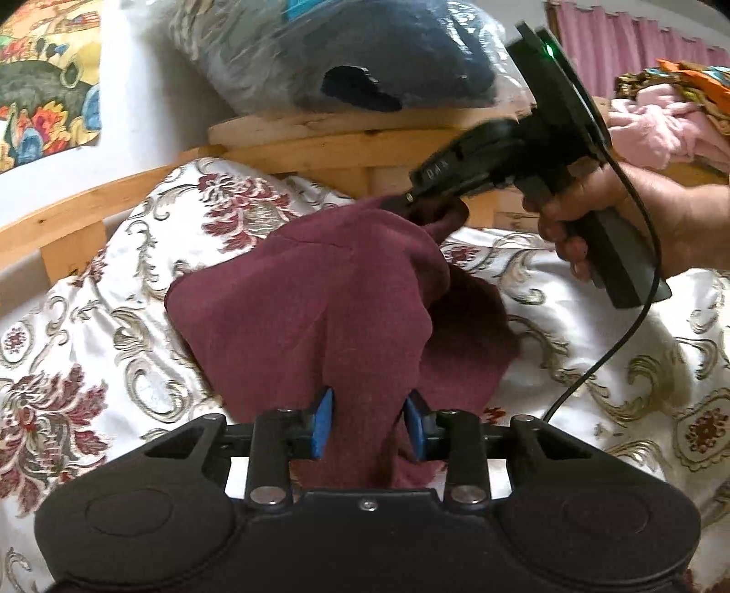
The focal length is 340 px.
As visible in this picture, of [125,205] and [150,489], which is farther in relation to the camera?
[125,205]

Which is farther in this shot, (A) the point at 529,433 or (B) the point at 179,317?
(B) the point at 179,317

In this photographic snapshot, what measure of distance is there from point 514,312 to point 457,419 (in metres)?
0.197

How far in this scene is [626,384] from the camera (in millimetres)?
203

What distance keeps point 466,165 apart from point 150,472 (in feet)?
0.639

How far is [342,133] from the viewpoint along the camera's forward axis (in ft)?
1.511

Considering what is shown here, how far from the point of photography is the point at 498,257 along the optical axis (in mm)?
318

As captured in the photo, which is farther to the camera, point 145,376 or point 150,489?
point 145,376

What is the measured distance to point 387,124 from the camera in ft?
1.407

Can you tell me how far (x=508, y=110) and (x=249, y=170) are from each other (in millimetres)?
387

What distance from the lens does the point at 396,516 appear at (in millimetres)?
54

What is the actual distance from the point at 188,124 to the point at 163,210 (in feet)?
1.027

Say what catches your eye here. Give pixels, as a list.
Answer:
- maroon knit garment (320, 292)

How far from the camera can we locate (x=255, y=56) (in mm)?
368

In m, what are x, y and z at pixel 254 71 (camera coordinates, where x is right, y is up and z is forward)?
(-0.169, 0.360, 0.389)

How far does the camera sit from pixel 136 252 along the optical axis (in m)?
0.354

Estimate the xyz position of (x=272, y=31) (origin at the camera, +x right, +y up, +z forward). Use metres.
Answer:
(-0.136, 0.397, 0.338)

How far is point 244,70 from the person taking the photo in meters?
0.393
